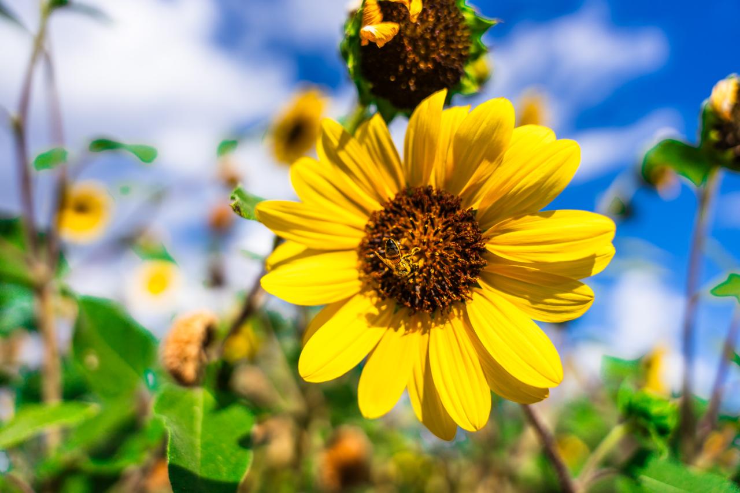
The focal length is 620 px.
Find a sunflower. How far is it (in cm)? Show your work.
Position in the image: (436, 259)
Opposite edges: (265, 286), (611, 232)
Apparent size = sqrt((611 - 265)**2 + (286 - 232)**2) = 350 px
Physical size ~ 9.3 cm
Distance from the camera = focal length * physical size / apparent size = 620 * 9.3 / 350 = 16.5 cm
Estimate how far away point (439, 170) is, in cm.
16.9
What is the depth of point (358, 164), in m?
0.169
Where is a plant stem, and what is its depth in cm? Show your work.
Position in the image: (694, 303)
Opposite edges: (683, 448), (714, 168)
Apparent size = sqrt((714 - 683)**2 + (448 - 168)**2) = 282 px
Physical size ~ 10.1 cm
Distance from the camera = focal length * physical size / apparent size = 620 * 10.1 / 282 = 22.2 cm
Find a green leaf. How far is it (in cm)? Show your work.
Position in the image: (111, 348)
Opposite edges: (87, 296), (132, 392)
Apparent size = sqrt((132 - 87)**2 + (392 - 296)**2) = 106 px
Physical size ~ 3.8 cm
Distance from the camera = focal length * physical size / apparent size = 620 * 3.8 / 106 = 22.2 cm
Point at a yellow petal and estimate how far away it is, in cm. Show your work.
Position in the image: (554, 238)
Opposite edges: (485, 235), (613, 237)
Apparent size = sqrt((613 - 485)**2 + (237 - 235)**2) = 128 px
Physical size ~ 3.2 cm
Distance from the camera = focal length * physical size / apparent size = 620 * 3.2 / 128 = 15.5 cm
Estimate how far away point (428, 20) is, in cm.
16.5
